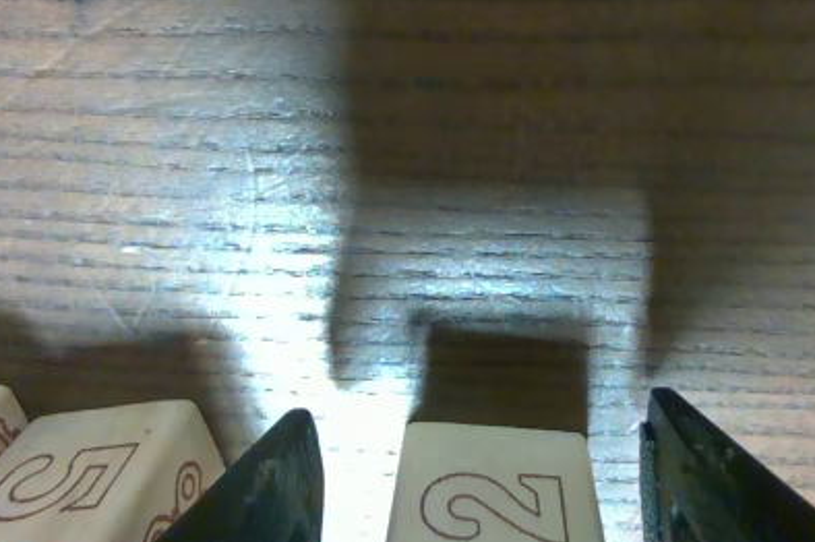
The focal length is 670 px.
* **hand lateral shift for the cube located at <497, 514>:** Right: 0.5 cm.
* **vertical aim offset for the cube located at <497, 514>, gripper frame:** Down: 0.2 cm.
